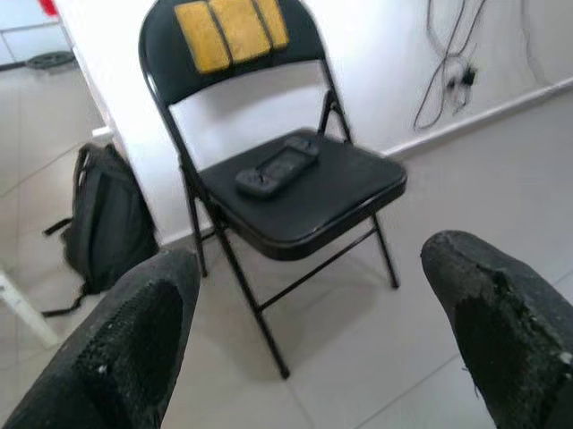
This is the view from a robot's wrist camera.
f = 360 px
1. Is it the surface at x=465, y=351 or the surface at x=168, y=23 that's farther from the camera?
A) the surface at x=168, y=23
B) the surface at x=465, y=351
A
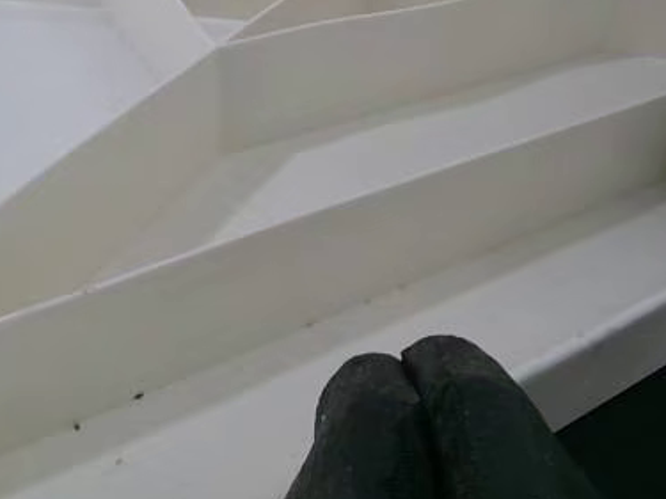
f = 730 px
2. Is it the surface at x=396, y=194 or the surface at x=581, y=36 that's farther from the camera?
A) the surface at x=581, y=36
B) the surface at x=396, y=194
A
